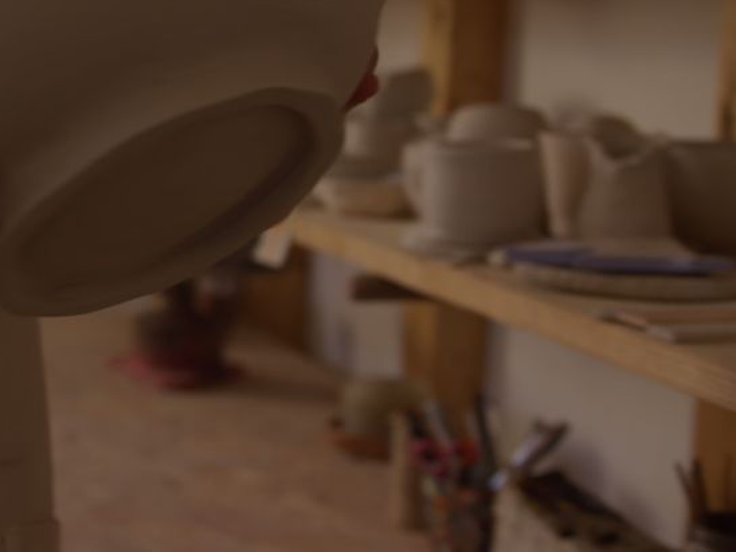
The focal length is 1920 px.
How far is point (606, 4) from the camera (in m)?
1.777
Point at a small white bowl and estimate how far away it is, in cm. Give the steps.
Position in the image: (363, 198)
Edge pixels: (313, 192), (407, 202)
Apparent size = √((407 − 313)² + (202 − 192)²) = 95 px
True size ≈ 8.0 cm
Depth = focal length × true size / apparent size = 1920 × 8.0 / 95 = 161.7 cm
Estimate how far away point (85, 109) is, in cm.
82.7
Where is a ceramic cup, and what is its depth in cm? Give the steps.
Position in the image: (477, 195)
Edge pixels: (408, 234), (541, 169)
Apparent size = √((541 − 408)² + (234 − 169)²) = 148 px
True size ≈ 11.0 cm
Depth = focal length × true size / apparent size = 1920 × 11.0 / 148 = 142.7 cm
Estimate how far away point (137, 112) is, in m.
0.825
